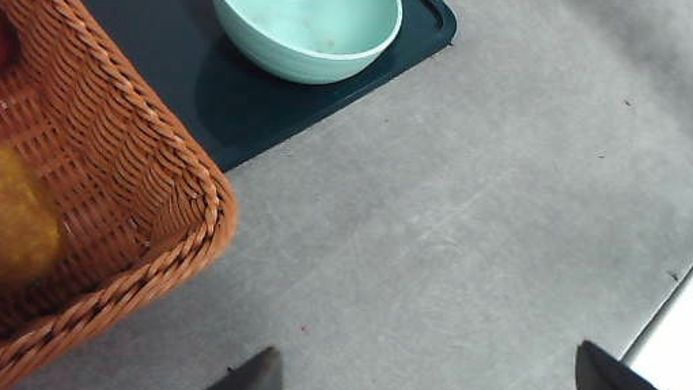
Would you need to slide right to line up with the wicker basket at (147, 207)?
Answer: No
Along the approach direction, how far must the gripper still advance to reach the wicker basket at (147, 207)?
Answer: Around 19.6 cm to go.
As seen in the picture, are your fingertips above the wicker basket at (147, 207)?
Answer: No.
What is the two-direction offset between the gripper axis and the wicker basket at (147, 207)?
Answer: Move the gripper 14.8 cm left and 3.8 cm down.
